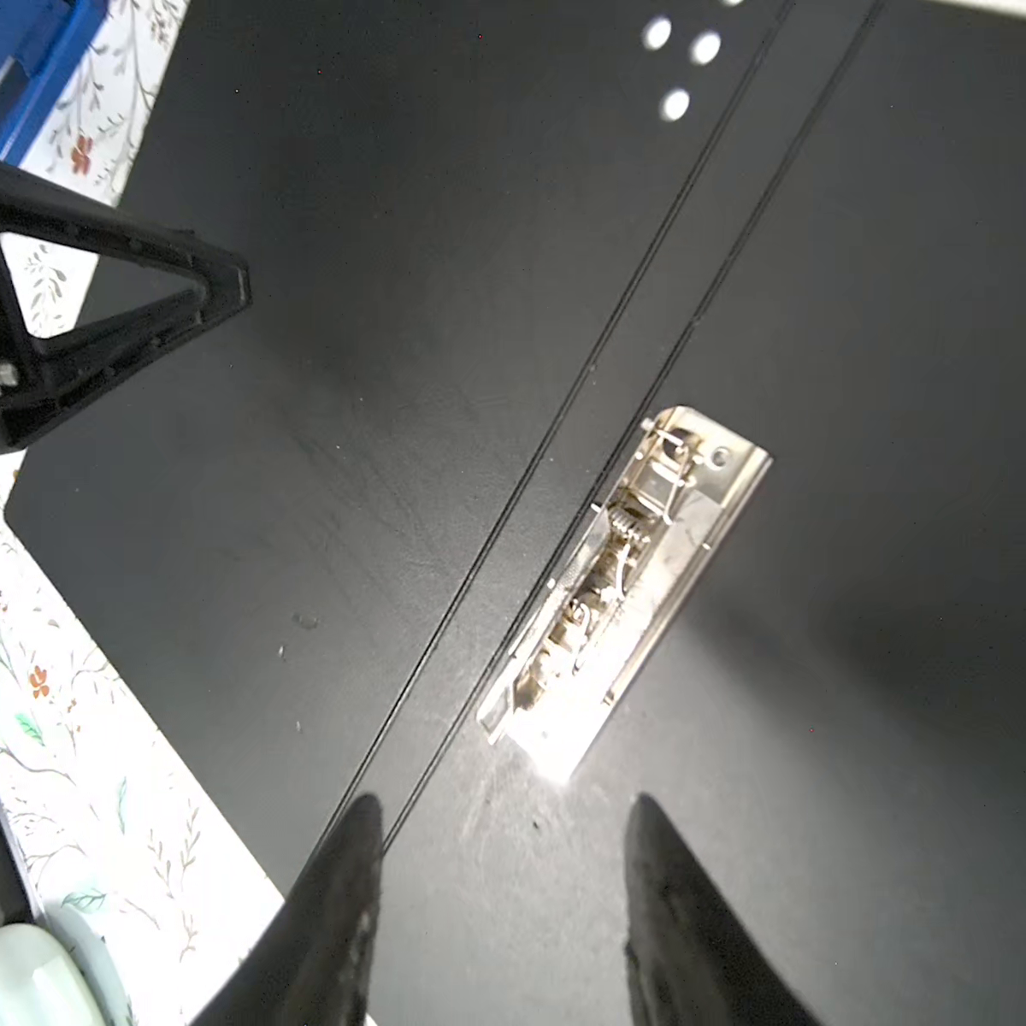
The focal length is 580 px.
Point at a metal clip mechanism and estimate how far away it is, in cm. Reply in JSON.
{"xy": [651, 536], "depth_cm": 15.6}
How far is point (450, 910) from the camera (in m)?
0.178
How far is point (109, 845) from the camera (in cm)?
24.9
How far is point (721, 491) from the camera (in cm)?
15.0
